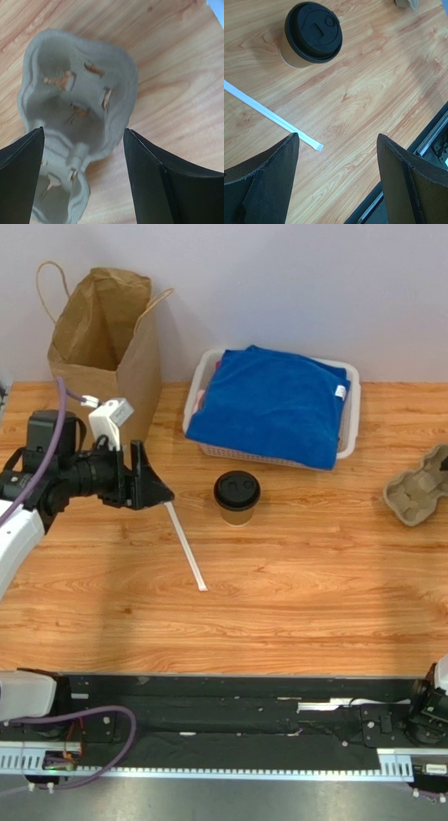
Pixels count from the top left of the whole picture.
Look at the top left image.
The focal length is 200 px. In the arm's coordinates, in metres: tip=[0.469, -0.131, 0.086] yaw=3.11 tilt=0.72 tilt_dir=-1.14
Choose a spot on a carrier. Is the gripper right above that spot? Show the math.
Carrier: at (78, 60)
Going straight down, the gripper lands at: (103, 115)
Gap right in the image ≈ -0.026 m
Gap up in the image ≈ 0.053 m
Image right, in the arm's axes = (cos(yaw), sin(yaw)) = (cos(3.11), sin(3.11)) = (-1.000, 0.032)
Image up, in the arm's axes = (-sin(yaw), cos(yaw)) = (-0.032, -1.000)
Move = gap right × image right + gap up × image up = -0.026 × (-1.000, 0.032) + 0.053 × (-0.032, -1.000) = (0.024, -0.054) m
Target = tip + move = (0.469, -0.131) + (0.024, -0.054) = (0.493, -0.185) m
Length of the move = √(0.024² + (-0.054)²) = 0.059 m
Lined up (within 0.02 m)? 0.059 ≥ 0.02, so no
